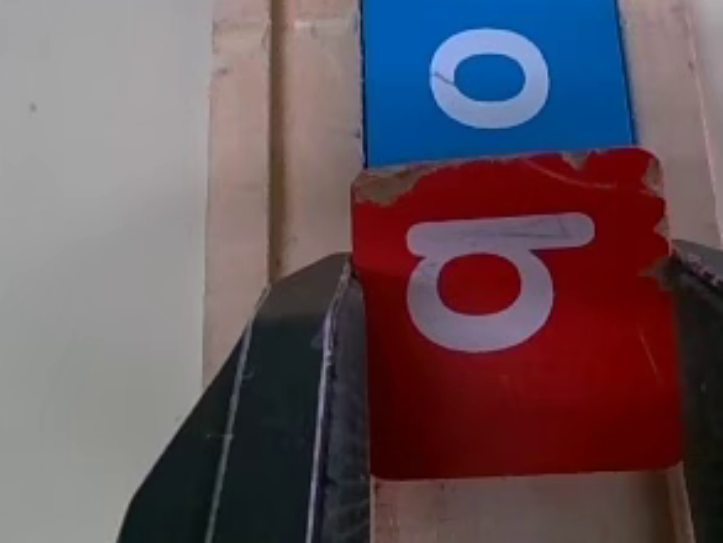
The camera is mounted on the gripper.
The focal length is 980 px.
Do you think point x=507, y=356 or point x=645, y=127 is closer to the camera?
point x=507, y=356
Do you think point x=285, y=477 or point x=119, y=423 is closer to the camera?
point x=285, y=477
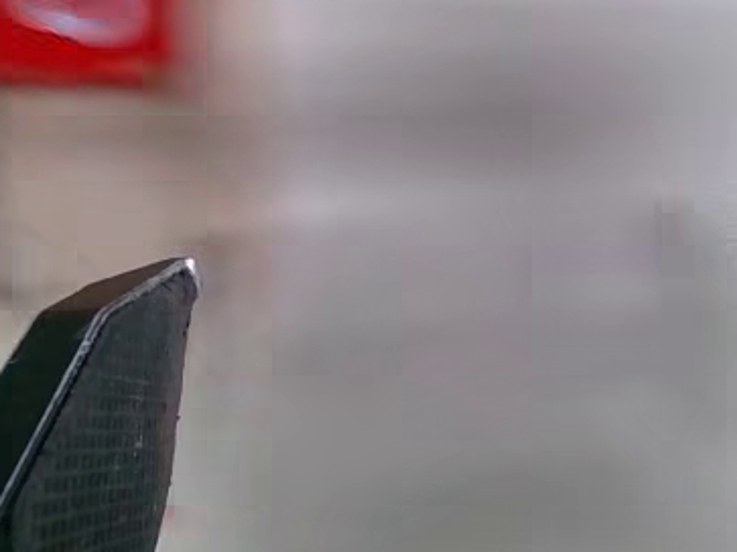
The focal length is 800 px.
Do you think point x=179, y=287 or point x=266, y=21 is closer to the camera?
point x=179, y=287
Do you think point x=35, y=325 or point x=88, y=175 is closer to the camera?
point x=35, y=325
